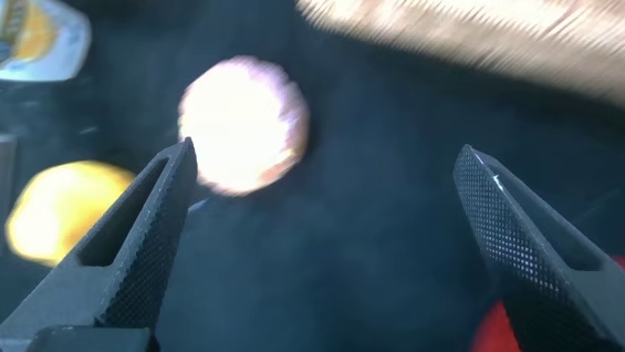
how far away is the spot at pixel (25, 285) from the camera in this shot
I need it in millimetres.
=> 264 millimetres
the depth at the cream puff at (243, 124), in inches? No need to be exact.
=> 8 inches
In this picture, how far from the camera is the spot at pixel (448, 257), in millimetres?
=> 235 millimetres
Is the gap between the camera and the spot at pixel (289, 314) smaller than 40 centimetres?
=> yes
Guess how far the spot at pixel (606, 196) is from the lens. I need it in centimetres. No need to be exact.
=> 22 centimetres
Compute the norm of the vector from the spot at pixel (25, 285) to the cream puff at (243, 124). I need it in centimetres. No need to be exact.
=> 22 centimetres
